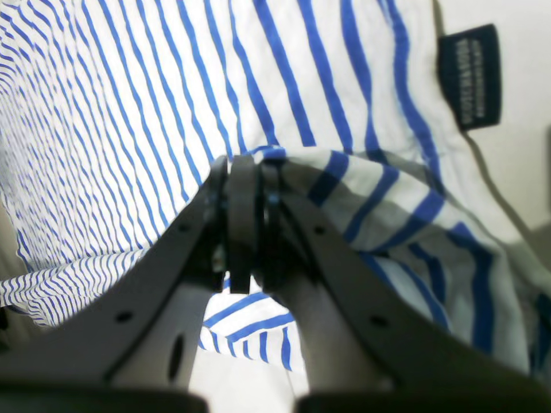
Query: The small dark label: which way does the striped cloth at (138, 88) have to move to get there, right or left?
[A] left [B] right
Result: B
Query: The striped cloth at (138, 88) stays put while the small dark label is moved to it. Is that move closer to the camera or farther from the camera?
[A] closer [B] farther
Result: B
